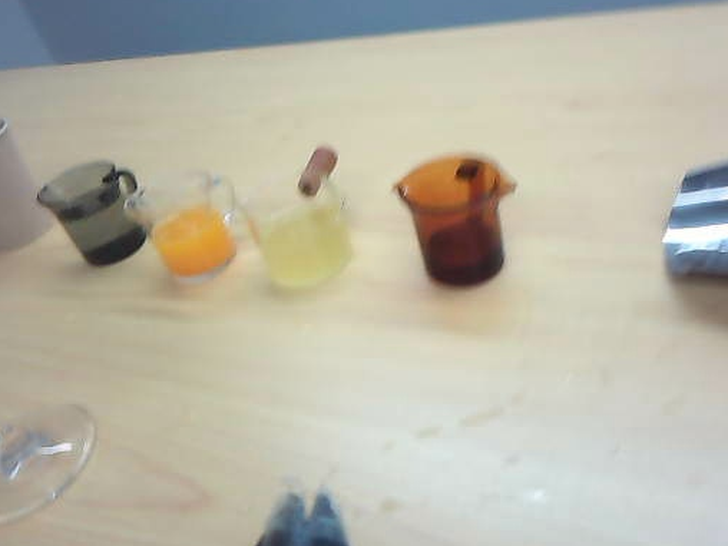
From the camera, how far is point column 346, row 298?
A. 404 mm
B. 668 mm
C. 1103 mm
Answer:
A. 404 mm
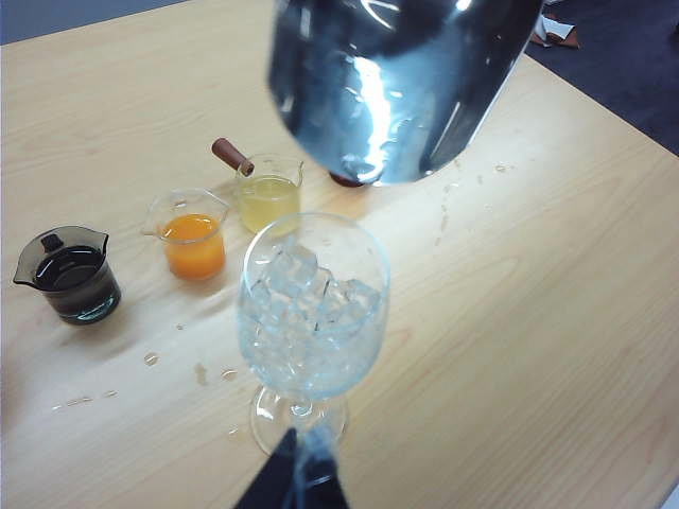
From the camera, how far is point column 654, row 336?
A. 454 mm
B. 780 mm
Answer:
A. 454 mm
